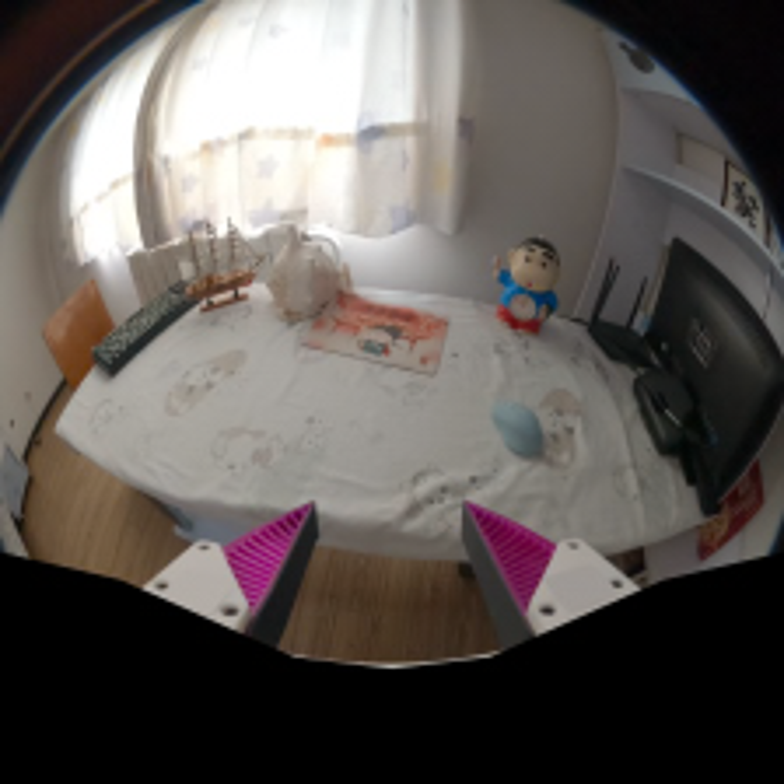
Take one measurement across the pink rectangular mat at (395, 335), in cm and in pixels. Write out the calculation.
Actual span ≈ 26.1 cm
Endpoints: (320, 318), (443, 346)
Span in pixels = sqrt((443 - 320)^2 + (346 - 318)^2) = 126 px
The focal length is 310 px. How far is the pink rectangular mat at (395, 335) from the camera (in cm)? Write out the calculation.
Distance from the camera = focal length * actual span / span in pixels = 310 * 26.1 / 126 = 64.2 cm
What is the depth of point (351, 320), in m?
0.631
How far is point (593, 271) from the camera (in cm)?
76.7
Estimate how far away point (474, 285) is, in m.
0.931
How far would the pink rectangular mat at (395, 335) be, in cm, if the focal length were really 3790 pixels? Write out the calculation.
Distance from the camera = focal length * actual span / span in pixels = 3790 * 26.1 / 126 = 785.1 cm
